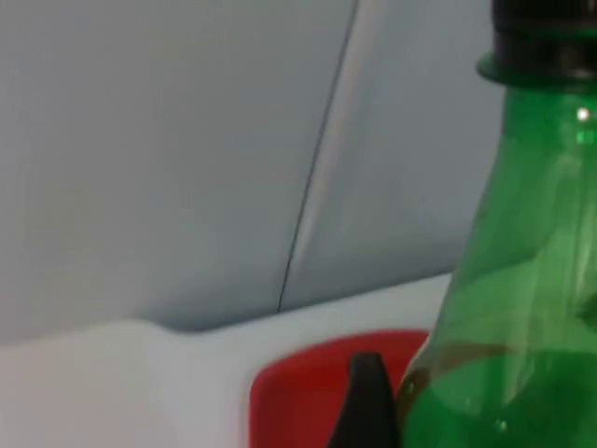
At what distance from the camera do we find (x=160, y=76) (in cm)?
28.8

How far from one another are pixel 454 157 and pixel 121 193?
24.8cm

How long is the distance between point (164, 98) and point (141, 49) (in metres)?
0.032

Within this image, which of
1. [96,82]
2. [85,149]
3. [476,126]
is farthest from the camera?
[476,126]

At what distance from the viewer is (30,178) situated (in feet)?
1.013

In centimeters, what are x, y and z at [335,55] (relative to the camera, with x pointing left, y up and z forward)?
(-1.9, 9.9, 32.0)

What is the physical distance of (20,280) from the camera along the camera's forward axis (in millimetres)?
366

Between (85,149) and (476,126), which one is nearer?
(85,149)

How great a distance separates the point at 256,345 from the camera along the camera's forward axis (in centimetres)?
44.4

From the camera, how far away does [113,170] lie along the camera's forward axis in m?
0.325

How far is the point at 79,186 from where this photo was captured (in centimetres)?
32.5

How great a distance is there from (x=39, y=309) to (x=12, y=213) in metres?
0.097

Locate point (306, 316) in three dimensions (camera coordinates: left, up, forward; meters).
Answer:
(-0.004, -0.068, 0.469)

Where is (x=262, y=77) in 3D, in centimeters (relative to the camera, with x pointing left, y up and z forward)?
(2.1, 8.5, 31.2)

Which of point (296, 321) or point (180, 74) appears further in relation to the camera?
point (296, 321)

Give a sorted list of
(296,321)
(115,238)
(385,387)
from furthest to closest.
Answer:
(296,321), (115,238), (385,387)

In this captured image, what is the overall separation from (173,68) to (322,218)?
7.28 inches

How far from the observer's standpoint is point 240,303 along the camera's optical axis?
476mm

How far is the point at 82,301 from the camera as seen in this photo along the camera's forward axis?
40.5cm

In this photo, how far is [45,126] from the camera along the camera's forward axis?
28.7 centimetres

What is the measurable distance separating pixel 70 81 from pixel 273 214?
0.174 meters

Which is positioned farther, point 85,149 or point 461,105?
point 461,105

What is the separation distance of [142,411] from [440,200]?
285 mm
